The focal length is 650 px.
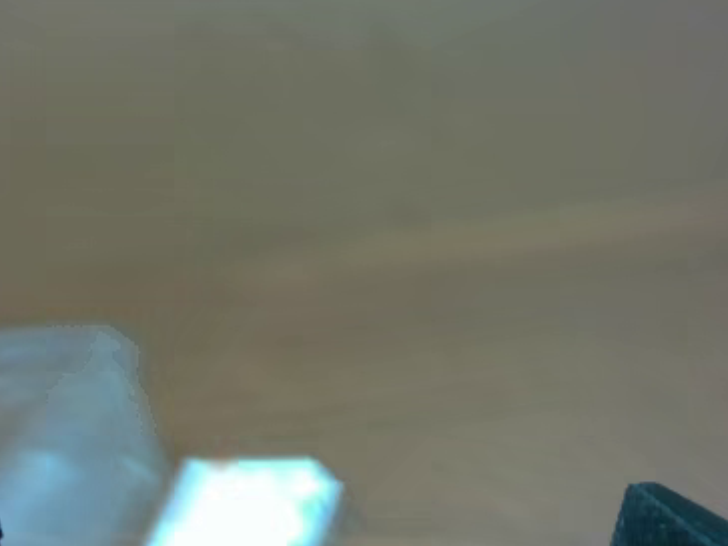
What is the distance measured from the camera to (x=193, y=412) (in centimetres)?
45.8

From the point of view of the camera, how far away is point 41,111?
669 millimetres

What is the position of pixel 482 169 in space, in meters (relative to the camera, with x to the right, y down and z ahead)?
(0.108, -0.096, 0.621)

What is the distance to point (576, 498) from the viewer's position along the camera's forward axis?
0.334 m

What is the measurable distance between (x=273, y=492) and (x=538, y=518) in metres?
0.131

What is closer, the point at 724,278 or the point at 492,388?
the point at 492,388

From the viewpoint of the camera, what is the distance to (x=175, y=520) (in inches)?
12.64

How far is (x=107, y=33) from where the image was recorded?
616 millimetres

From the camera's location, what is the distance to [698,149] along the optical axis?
0.580 metres

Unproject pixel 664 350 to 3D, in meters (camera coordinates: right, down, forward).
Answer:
(0.182, 0.047, 0.417)

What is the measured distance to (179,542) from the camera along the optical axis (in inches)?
12.10

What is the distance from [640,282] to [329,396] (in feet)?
0.779

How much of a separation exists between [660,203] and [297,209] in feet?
1.094

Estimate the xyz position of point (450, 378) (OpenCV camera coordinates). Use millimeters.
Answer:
(55, 69, 434)

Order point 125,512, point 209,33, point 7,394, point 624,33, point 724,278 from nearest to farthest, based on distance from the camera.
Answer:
point 125,512 → point 7,394 → point 724,278 → point 624,33 → point 209,33

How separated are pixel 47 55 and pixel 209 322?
0.332m

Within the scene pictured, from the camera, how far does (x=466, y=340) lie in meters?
0.469

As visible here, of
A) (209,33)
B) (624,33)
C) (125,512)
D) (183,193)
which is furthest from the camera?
(183,193)

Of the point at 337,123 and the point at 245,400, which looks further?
the point at 337,123

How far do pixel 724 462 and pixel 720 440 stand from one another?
0.048 ft

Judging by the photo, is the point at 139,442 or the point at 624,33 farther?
the point at 624,33

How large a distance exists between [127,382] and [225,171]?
0.335 m

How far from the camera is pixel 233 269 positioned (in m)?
0.651
